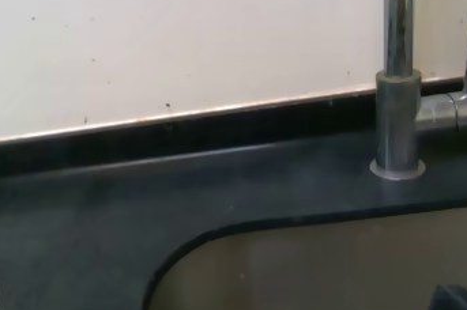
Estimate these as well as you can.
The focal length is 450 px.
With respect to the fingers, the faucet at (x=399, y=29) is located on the right.
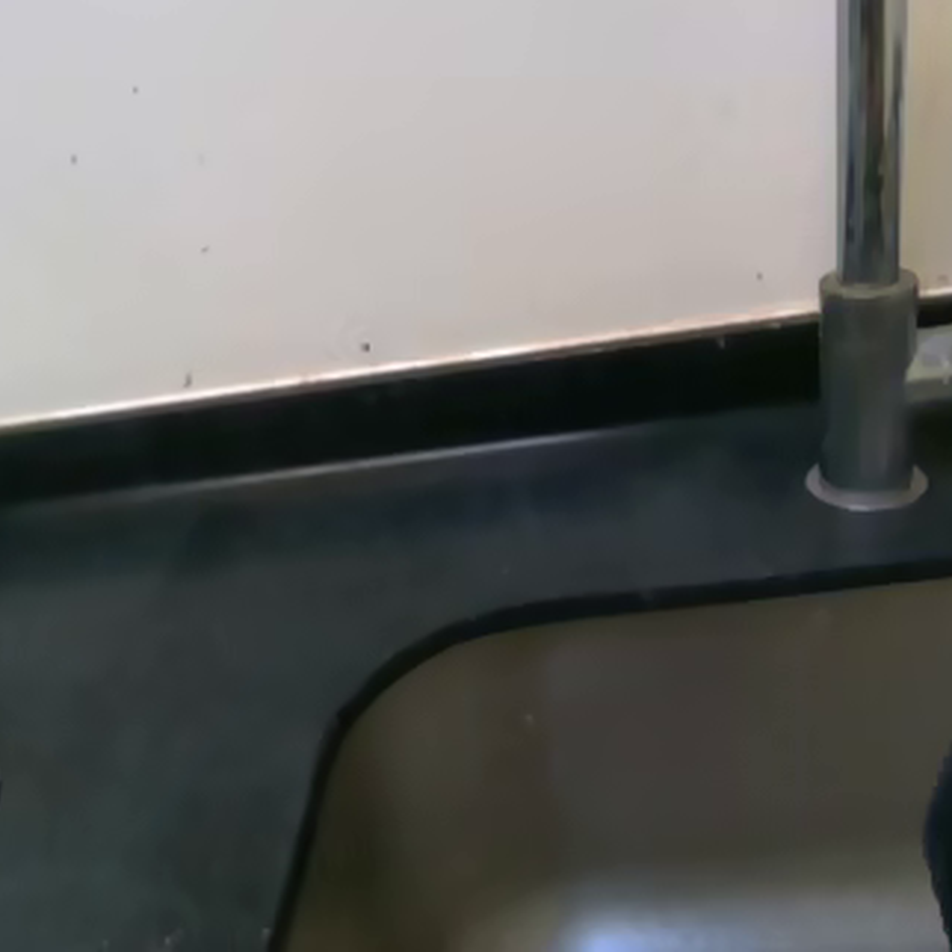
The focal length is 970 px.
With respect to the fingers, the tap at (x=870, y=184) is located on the right.
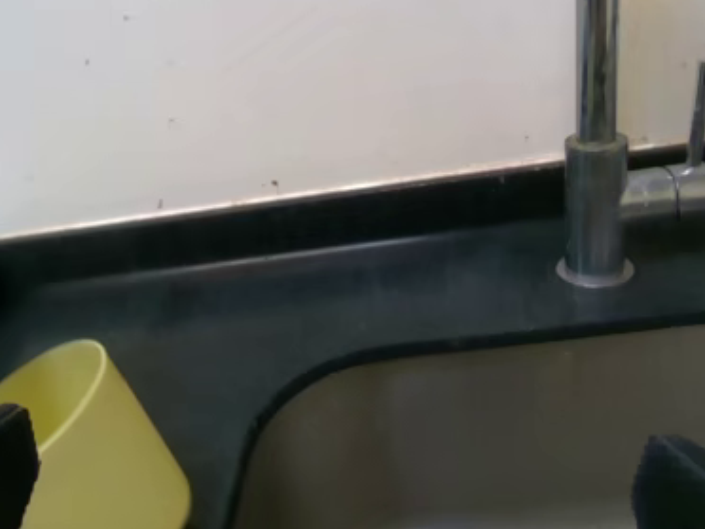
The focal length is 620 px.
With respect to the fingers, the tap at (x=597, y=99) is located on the right.
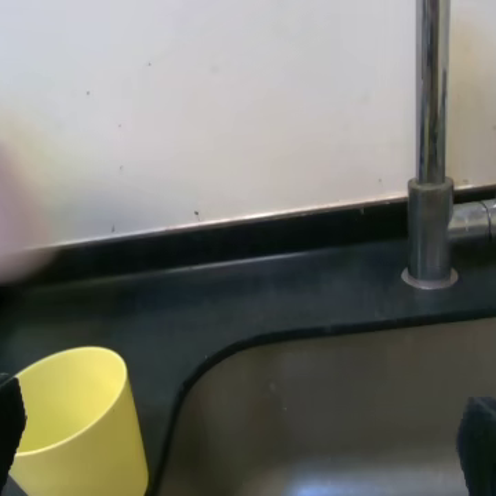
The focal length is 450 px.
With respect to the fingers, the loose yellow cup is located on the left.
